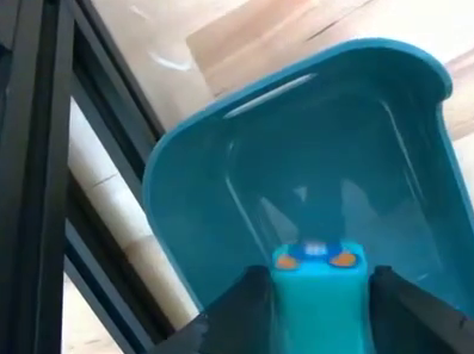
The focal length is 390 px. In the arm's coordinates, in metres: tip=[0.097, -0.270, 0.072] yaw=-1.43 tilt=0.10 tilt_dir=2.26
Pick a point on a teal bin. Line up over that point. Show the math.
Teal bin: pixel (312, 159)
Where the gripper would land: (320, 282)
Gap right in the picture ~ -0.005 m
Gap up in the picture ~ 0.015 m
Picture right, in the arm's axes = (cos(yaw), sin(yaw)) = (cos(-1.43), sin(-1.43)) = (0.140, -0.990)
Picture up, in the arm's axes = (-sin(yaw), cos(yaw)) = (0.990, 0.140)
Move = gap right * picture right + gap up * picture up = -0.005 * (0.140, -0.990) + 0.015 * (0.990, 0.140) = (0.014, 0.007) m
Target = tip + move = (0.097, -0.270) + (0.014, 0.007) = (0.111, -0.263) m
Distance to move = sqrt(0.014**2 + 0.007**2) = 0.016 m
Already lined up (within 0.02 m)? 0.016 < 0.02, so yes
